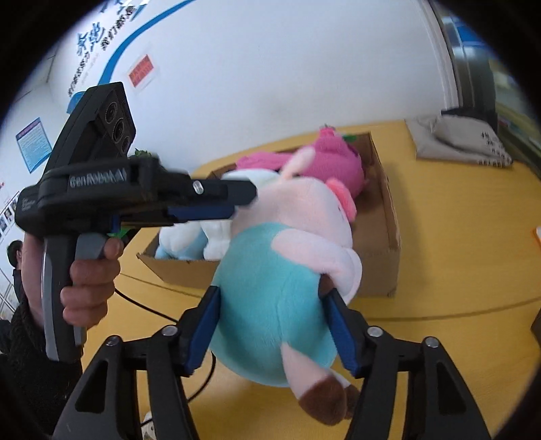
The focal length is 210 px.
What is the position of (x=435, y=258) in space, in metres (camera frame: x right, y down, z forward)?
(0.221, 0.032, 0.216)

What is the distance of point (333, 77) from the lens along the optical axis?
0.611 m

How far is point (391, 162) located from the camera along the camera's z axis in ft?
1.389

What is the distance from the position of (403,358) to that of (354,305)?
17.7cm

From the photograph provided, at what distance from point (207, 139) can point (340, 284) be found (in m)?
1.097

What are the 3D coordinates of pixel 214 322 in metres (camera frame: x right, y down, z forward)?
(-0.031, 0.048, 0.103)

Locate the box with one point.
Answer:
[389, 237]

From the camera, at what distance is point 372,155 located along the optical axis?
40.6 centimetres

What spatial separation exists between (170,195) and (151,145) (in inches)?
54.67

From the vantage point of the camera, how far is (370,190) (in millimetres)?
364

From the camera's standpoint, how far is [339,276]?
114mm

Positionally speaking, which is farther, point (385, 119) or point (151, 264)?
point (385, 119)

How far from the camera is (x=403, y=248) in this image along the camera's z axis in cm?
25.3

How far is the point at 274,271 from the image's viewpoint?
110 mm

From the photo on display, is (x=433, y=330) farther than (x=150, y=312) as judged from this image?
No

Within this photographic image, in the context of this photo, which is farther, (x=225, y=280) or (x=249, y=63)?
(x=249, y=63)

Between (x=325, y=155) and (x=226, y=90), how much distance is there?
2.534 ft

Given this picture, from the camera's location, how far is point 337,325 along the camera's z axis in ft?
0.293
